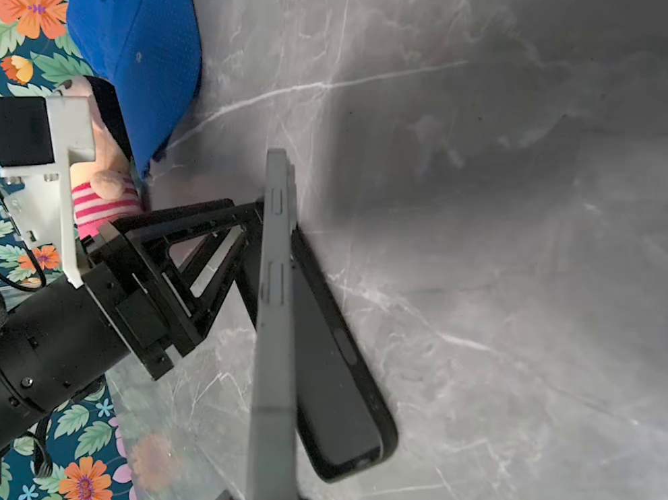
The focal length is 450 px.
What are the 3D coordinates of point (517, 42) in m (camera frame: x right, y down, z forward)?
(0.055, -0.060, 0.154)

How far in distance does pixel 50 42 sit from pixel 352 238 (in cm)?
49.6

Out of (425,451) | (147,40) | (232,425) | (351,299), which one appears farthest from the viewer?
(232,425)

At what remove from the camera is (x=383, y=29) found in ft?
0.64

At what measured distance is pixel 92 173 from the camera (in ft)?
1.37

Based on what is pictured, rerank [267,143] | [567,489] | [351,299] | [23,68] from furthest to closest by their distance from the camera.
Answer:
[23,68], [267,143], [351,299], [567,489]

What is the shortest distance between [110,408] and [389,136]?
0.88 metres

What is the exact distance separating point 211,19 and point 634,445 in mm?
307

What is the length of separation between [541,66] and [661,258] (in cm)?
6.1

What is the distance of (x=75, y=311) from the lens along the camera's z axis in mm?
214

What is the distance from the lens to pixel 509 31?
156 mm

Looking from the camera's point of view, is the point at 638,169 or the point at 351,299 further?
the point at 351,299

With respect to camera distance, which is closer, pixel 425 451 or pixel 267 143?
pixel 425 451

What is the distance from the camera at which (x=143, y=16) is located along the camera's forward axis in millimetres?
329

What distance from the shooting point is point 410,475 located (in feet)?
0.71

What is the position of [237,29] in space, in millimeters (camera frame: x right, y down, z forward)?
(-62, -129, 281)

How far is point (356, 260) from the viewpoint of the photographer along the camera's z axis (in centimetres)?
22.6

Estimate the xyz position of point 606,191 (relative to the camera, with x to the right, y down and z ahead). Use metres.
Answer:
(0.074, -0.015, 0.141)

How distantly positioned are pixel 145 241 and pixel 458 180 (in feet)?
0.47

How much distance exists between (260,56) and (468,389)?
20.1 centimetres

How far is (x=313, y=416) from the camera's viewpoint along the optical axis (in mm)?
271

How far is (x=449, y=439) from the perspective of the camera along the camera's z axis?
0.20 m

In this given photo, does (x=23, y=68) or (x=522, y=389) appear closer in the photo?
(x=522, y=389)
